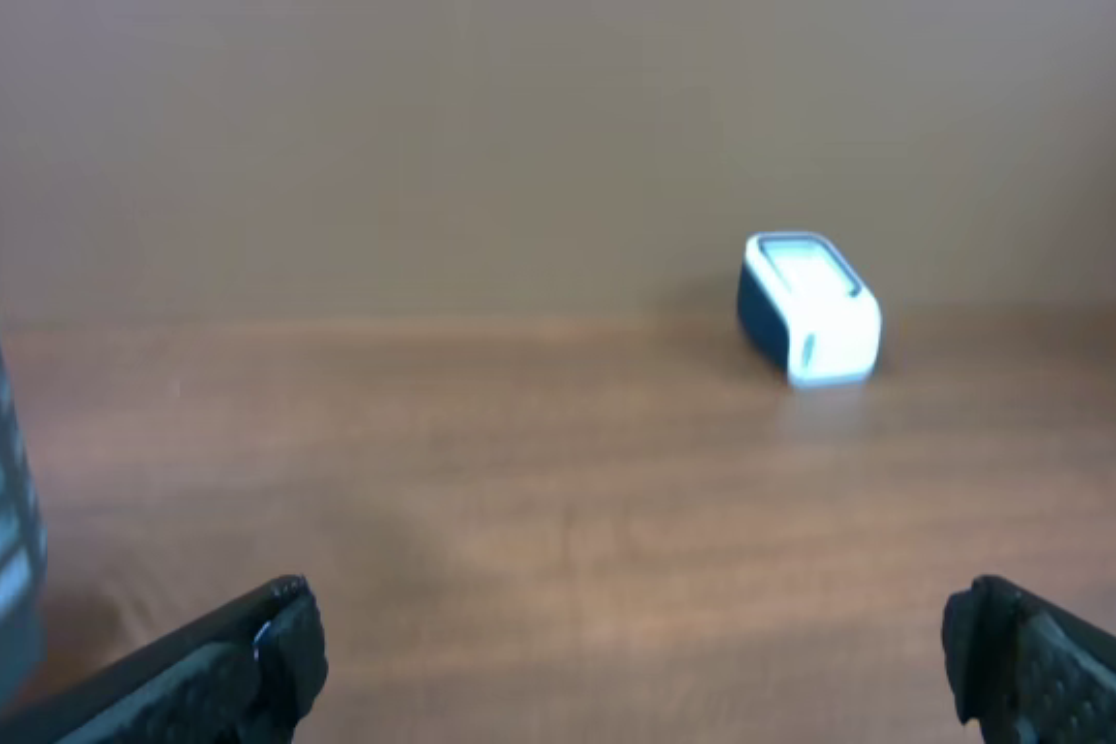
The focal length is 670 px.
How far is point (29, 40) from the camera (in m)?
0.449
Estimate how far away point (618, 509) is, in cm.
39.5
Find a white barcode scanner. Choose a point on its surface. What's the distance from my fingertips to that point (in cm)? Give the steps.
Where the fingertips would meet: at (638, 611), depth ~ 9.5 cm
White barcode scanner: at (811, 313), depth ~ 53.2 cm
Ahead = object depth - fingertip depth = 53.2 - 9.5 = 43.7 cm
Right of the fingertips ~ 13.2 cm
Down from the fingertips ~ -8.2 cm
Distance = sqrt(ahead**2 + right**2 + down**2) = sqrt(43.7**2 + 13.2**2 + (-8.2)**2) = 46.4 cm
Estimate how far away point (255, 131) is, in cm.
50.7
